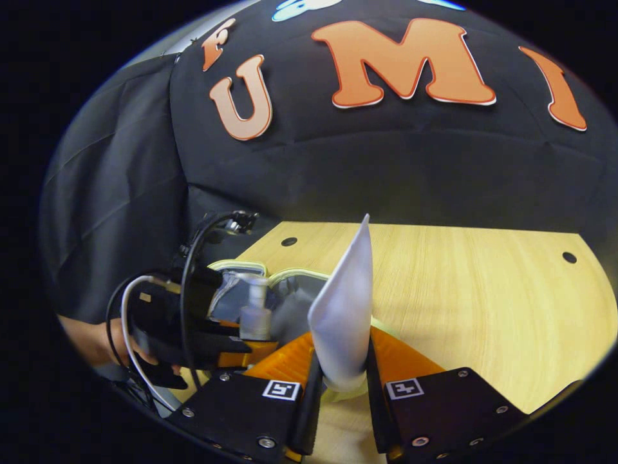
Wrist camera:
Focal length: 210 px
I wonder if pixel (347, 87) is further away from the camera than pixel (217, 153). True or false?
False

How do pixel (330, 323) and pixel (387, 269) compare, which is closer to the camera?
Pixel (330, 323) is in front.

how far away is pixel (299, 311) from the camera in this shot
(in centimetres)
36.6 centimeters.

